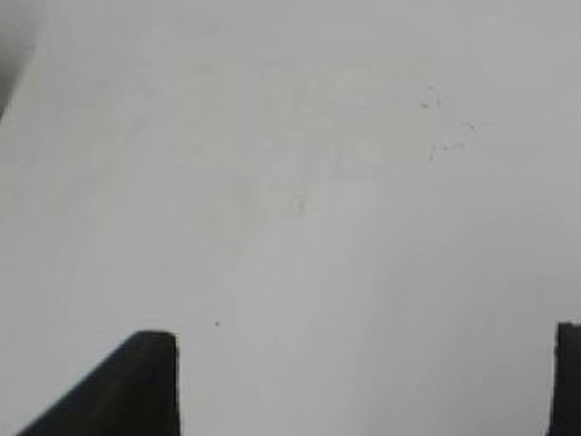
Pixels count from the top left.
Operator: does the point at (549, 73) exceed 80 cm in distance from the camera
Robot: no
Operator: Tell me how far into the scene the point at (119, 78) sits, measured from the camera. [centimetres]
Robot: Roughly 49.9 cm.
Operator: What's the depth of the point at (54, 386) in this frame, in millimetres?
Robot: Estimated at 384 mm.
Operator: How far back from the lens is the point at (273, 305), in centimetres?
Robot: 39.8 cm.
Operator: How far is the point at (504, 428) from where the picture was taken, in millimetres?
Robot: Close to 352 mm.
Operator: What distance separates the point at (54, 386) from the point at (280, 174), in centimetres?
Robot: Roughly 15.0 cm.
